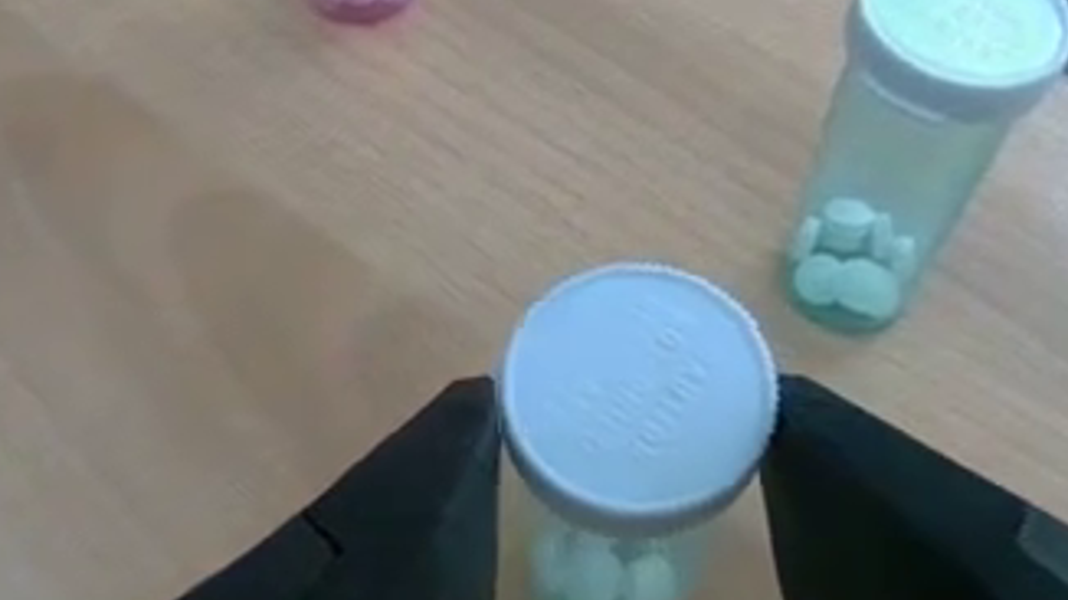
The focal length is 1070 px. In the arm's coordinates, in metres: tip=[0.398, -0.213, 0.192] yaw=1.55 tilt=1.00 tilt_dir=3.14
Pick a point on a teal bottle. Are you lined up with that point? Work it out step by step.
Teal bottle: pixel (624, 460)
Going straight down, the gripper lands at: (649, 415)
Gap right in the picture ≈ -0.003 m
Gap up in the picture ≈ -0.009 m
Picture right, in the arm's axes = (cos(yaw), sin(yaw)) = (cos(1.55), sin(1.55)) = (0.021, 1.000)
Picture up, in the arm's axes = (-sin(yaw), cos(yaw)) = (-1.000, 0.021)
Move = gap right × picture right + gap up × picture up = -0.003 × (0.021, 1.000) + (-0.009) × (-1.000, 0.021) = (0.009, -0.003) m
New position = tip + move = (0.398, -0.213) + (0.009, -0.003) = (0.407, -0.216) m
Length of the move = √(0.009² + (-0.003)²) = 0.009 m
Lined up (within 0.02 m)? 0.009 < 0.02, so yes
